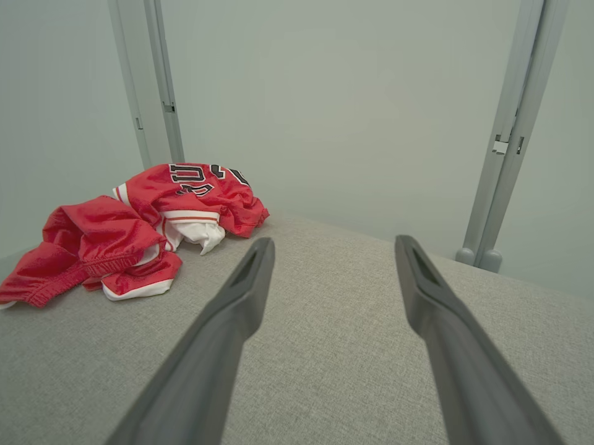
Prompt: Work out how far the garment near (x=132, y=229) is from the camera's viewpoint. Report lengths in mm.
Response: 357 mm.

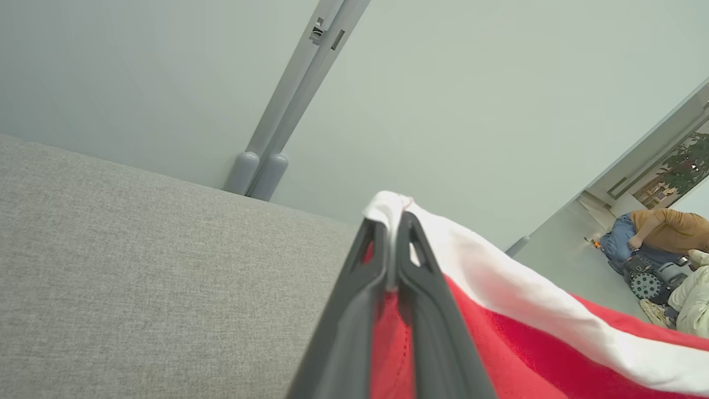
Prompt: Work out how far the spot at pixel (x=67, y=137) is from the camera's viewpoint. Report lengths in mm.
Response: 515 mm.

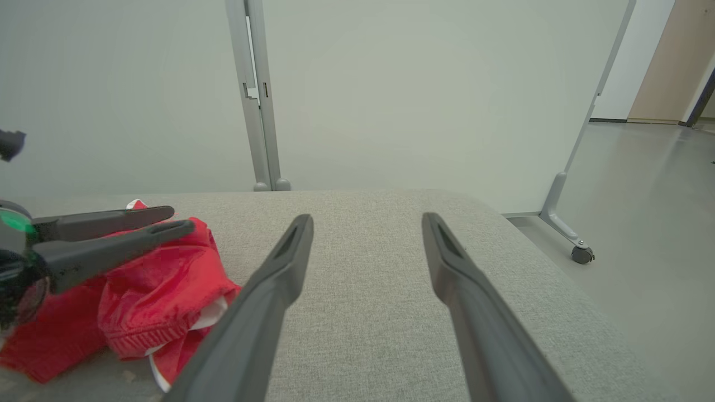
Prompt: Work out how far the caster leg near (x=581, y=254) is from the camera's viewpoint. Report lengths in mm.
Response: 868 mm.

